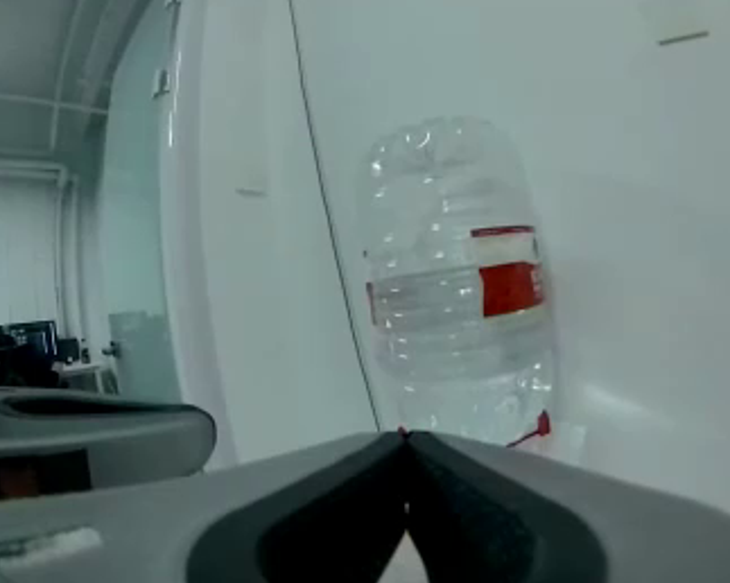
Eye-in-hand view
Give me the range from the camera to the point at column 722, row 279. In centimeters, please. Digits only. 34.1
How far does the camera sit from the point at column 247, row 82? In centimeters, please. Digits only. 92.1
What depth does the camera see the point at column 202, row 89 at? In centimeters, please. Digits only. 83.0
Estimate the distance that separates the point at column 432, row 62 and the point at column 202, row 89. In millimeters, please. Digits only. 649
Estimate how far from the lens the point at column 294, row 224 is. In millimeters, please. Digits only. 900
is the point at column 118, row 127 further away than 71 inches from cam no
